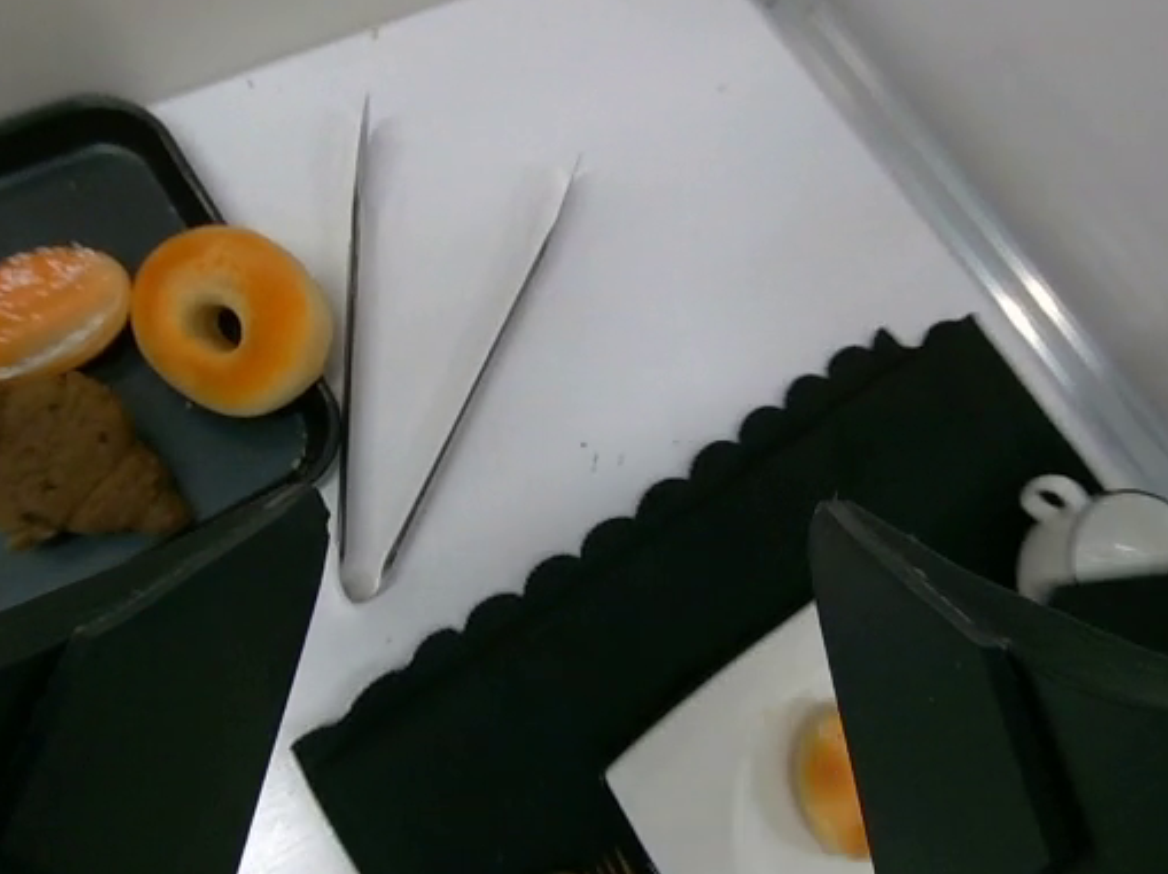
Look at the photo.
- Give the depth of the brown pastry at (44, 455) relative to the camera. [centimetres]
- approximately 36.8 centimetres
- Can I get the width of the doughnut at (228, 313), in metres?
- approximately 0.094 metres
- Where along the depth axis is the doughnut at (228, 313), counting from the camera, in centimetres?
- approximately 42.5 centimetres
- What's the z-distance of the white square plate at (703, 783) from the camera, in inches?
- approximately 16.6 inches
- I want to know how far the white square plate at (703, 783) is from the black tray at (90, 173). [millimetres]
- approximately 436 millimetres
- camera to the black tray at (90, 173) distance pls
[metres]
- approximately 0.466 metres
